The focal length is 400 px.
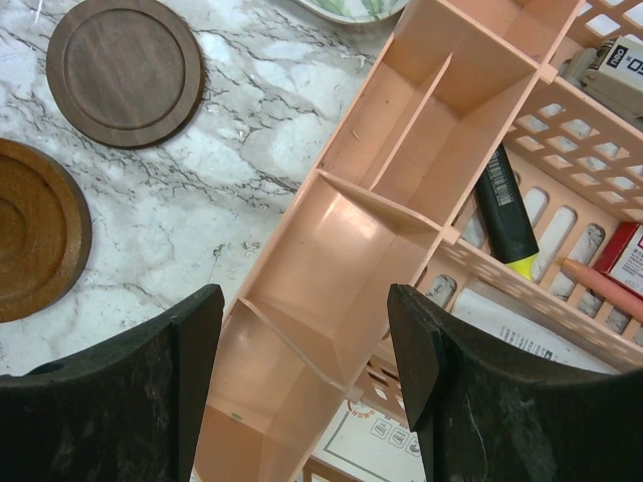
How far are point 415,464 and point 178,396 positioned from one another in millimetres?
179

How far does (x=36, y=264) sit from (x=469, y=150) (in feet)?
0.833

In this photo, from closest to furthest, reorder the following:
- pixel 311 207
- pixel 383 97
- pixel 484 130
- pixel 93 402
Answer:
pixel 93 402 < pixel 484 130 < pixel 311 207 < pixel 383 97

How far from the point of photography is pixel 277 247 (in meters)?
0.214

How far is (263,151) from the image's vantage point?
0.247 meters

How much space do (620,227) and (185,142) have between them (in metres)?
0.288

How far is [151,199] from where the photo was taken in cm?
24.4

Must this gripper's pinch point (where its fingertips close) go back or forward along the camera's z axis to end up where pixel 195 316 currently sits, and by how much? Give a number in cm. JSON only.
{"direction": "back", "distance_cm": 3.4}

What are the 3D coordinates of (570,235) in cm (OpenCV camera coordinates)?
(16.6, -0.5, 26.3)

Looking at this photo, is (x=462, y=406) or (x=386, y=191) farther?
(x=386, y=191)

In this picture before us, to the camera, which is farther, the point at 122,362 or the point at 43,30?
the point at 43,30

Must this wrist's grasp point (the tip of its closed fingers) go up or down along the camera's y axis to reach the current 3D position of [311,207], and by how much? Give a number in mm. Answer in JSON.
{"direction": "up", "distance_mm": 38}

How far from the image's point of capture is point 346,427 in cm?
22.0

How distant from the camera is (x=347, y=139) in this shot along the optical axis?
0.240 metres

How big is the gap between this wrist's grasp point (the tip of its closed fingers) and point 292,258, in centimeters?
7.7

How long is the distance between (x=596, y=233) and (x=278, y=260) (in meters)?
0.217

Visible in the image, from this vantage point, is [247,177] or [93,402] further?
[247,177]

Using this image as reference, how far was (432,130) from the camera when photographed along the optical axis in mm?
244

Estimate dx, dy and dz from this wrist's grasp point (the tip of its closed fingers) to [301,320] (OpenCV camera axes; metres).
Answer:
(-0.006, 0.027, 0.080)

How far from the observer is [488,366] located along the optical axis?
0.070 meters

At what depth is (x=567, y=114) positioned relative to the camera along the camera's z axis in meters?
0.187

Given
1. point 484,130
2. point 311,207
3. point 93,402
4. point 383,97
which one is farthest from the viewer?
point 383,97

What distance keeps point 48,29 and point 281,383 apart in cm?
25.7

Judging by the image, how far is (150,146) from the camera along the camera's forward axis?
0.782 ft

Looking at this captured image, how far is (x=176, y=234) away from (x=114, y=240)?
0.126 ft

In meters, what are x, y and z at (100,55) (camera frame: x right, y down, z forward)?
(-0.131, -0.110, 0.230)

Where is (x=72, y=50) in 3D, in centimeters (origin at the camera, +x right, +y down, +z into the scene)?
(-14.7, -11.2, 22.8)
